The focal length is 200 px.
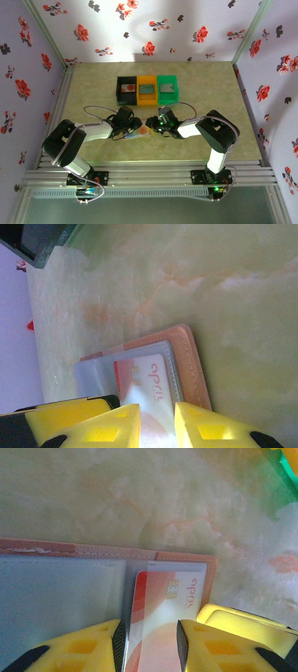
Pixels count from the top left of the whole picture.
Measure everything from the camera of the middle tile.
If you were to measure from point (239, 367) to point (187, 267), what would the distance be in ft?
0.161

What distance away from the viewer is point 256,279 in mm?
67

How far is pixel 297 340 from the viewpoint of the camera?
0.059 meters

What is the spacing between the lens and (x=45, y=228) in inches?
6.07

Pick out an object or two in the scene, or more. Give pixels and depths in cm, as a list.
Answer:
- tan cover (191, 359): 8.9 cm
- card (148, 385): 10.9 cm

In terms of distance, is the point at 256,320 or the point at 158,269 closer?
the point at 256,320

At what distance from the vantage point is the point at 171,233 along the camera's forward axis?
96 millimetres

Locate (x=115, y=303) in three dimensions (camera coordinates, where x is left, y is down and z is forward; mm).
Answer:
(25, -24, 148)

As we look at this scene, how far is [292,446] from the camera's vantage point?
0.064 metres

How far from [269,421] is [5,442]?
107 millimetres

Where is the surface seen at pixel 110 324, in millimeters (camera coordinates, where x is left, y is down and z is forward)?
(30, -9, 159)

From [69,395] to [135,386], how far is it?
0.214 meters

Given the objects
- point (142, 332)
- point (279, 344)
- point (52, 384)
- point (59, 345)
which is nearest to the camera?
point (279, 344)

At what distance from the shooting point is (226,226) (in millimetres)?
73

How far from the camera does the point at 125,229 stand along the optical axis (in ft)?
0.417

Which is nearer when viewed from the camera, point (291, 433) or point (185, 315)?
point (291, 433)

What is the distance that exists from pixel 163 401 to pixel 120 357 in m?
0.045

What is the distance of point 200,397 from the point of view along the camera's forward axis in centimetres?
8.7
